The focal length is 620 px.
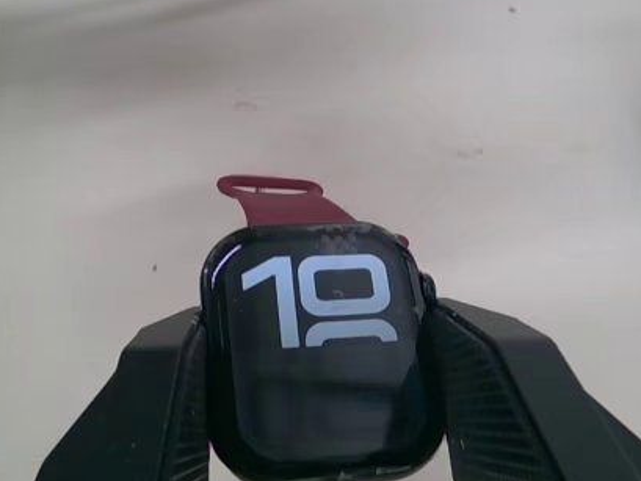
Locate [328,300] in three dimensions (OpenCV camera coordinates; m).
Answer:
(0.001, 0.009, 0.092)

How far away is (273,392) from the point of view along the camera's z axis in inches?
3.39

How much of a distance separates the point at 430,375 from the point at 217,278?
0.113ft

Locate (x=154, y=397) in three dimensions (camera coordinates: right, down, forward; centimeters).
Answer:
(-1.9, 1.8, 6.8)

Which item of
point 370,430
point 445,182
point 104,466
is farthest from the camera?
point 445,182

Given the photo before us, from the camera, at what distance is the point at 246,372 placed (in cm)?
8.7

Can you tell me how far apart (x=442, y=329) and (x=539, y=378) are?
0.071 ft

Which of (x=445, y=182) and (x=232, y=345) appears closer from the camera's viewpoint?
(x=232, y=345)

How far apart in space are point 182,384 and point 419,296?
0.041 meters

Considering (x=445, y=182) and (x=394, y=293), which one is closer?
(x=394, y=293)

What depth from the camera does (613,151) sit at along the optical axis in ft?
0.759

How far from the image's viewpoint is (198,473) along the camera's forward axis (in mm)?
76

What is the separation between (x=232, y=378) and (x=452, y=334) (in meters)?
0.031

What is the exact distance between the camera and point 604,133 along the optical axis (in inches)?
9.27

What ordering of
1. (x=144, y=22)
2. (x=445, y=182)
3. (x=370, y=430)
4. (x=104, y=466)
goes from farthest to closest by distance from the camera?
(x=144, y=22) → (x=445, y=182) → (x=370, y=430) → (x=104, y=466)

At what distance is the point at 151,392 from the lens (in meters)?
0.069

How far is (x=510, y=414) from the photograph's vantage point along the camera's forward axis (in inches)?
2.71

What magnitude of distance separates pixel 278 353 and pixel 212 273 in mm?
16

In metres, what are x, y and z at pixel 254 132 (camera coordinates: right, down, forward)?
(-0.026, -0.042, 0.244)

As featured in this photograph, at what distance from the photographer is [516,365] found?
0.074 metres

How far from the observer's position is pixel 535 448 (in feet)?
0.209

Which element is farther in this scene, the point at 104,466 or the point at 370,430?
the point at 370,430

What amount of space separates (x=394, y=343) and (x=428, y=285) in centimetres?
1.4
